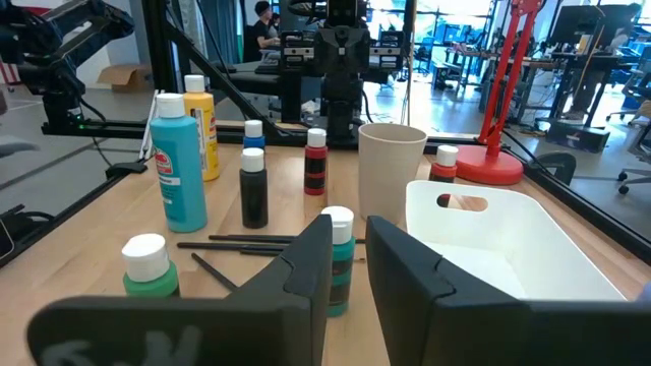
Suppose the robot is aiming for the black bottle at [251, 172] but is positioned above the beige cup by mistake. To fix this, should it move left or right?
left
For the beige cup to switch to the other side of the gripper, must it move right or left in the camera's view?
left
Right or left: which direction should I push the blue bottle at [175, 140] to widen its gap from the photo's centre line?
left
If you cut the picture in two and binned the half with the blue bottle at [175, 140], which half, left or right, did you bin?
left
If the two were slid sideways, each keeping its distance from the camera, until they overlapped in the picture, which of the white cap at [342, 215] or the beige cup would be on top?
the white cap
After mirroring the image top-to-bottom, on which side of the gripper, right or left, would the black bottle at [251, 172] sit?
left
